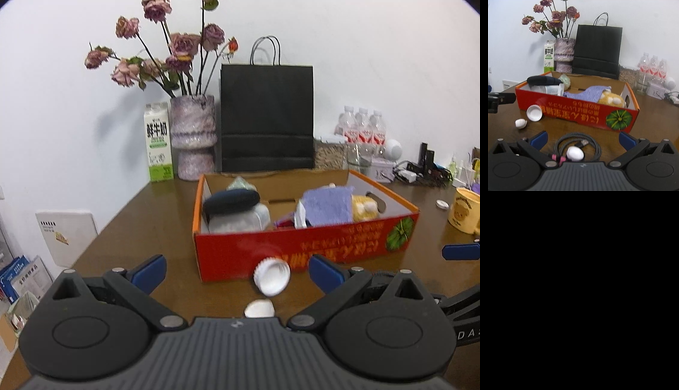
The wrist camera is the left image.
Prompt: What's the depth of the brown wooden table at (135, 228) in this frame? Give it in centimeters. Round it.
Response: 38 cm.

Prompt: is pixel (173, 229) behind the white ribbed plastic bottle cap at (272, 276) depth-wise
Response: Yep.

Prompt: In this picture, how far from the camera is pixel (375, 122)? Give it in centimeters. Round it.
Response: 63 cm.

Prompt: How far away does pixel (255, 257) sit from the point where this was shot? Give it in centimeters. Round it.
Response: 24 cm.

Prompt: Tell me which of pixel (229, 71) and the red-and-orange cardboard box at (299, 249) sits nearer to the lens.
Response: The red-and-orange cardboard box at (299, 249).

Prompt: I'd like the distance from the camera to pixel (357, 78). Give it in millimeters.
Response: 603 mm.

